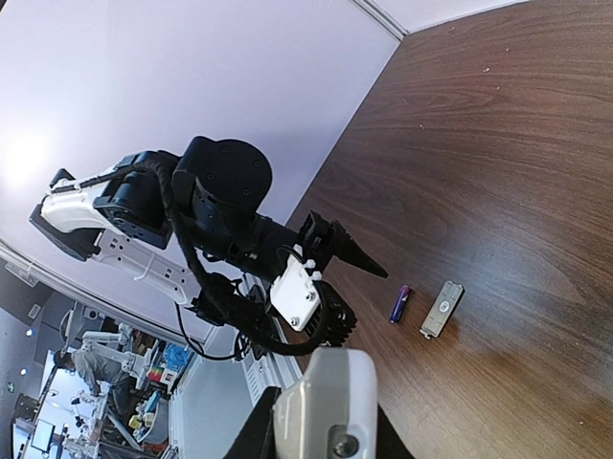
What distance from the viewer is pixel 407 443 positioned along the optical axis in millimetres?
252

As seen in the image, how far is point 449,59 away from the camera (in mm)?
492

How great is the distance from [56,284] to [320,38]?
911mm

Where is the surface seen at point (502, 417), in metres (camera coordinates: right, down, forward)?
(0.152, 0.151, 0.197)

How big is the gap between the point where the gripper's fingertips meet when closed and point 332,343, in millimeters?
143

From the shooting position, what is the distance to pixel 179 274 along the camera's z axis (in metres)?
0.52

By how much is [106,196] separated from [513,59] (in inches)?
20.88

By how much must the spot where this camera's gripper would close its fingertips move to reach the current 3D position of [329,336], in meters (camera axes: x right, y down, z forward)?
(0.012, 0.024, 0.134)

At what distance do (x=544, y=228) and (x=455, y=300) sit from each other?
0.11 metres

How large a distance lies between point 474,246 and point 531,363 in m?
0.14

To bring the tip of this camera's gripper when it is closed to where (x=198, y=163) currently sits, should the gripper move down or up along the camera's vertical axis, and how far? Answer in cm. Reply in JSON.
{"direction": "up", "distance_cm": 10.0}

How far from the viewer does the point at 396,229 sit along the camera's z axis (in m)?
0.42

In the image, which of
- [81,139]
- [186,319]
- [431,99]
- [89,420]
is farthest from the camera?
[89,420]

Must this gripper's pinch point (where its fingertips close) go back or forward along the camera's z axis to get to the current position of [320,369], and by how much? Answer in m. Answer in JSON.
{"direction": "back", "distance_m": 0.032}

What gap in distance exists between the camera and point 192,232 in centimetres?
27.4

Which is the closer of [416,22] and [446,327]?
[446,327]

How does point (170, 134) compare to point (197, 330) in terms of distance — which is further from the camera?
point (197, 330)

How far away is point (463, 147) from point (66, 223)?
52.3 centimetres

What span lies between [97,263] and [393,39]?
0.96 m

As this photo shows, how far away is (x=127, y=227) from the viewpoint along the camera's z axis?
262 millimetres

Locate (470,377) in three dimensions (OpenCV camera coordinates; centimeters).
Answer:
(13.9, 13.1, 24.0)

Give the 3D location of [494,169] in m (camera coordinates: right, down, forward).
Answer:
(0.206, -0.065, 0.322)

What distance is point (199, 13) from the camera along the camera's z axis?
59.6 cm

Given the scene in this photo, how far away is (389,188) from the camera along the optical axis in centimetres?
48.0

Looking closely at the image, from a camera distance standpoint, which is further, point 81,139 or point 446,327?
point 81,139

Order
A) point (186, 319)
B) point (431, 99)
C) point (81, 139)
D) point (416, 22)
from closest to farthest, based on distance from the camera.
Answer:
point (431, 99), point (81, 139), point (416, 22), point (186, 319)

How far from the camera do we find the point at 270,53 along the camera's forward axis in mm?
673
